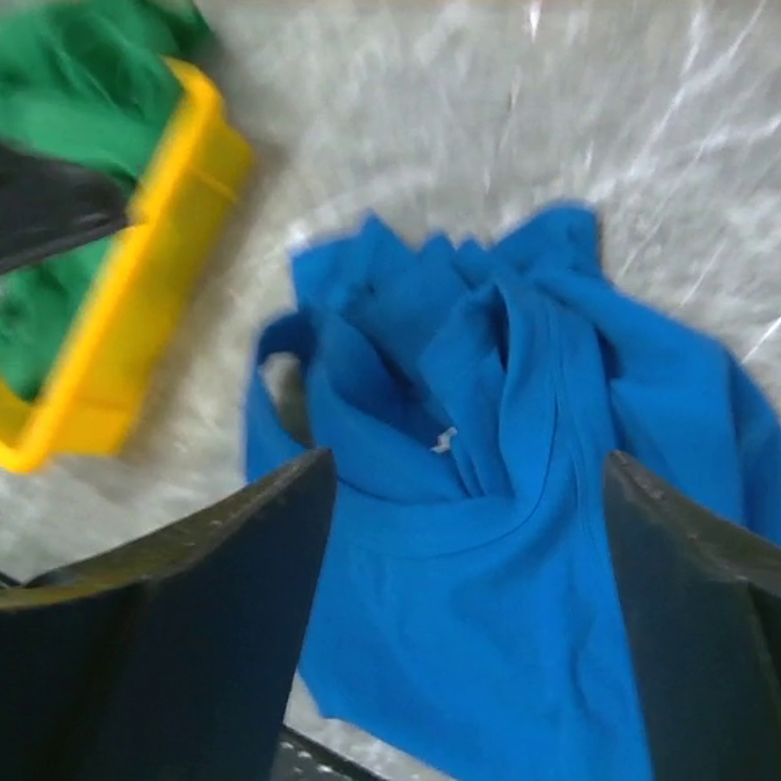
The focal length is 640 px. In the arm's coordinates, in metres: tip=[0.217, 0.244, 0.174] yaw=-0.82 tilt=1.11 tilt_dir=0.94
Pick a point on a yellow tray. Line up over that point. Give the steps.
Yellow tray: pixel (87, 410)
Where the gripper would land: (583, 489)
Error right in the picture ~ -0.292 m
Error up in the picture ~ 0.048 m
Picture right, in the arm's axes = (cos(yaw), sin(yaw)) = (cos(-0.82), sin(-0.82)) = (0.682, -0.731)
Picture up, in the arm's axes = (-sin(yaw), cos(yaw)) = (0.731, 0.682)
Move = error right * picture right + error up * picture up = -0.292 * (0.682, -0.731) + 0.048 * (0.731, 0.682) = (-0.164, 0.246) m
New position = tip + move = (0.217, 0.244) + (-0.164, 0.246) = (0.053, 0.490) m
Distance to move = sqrt((-0.164)**2 + 0.246**2) = 0.296 m
Lined up to begin with (within 0.02 m)? 0.296 >= 0.02, so no
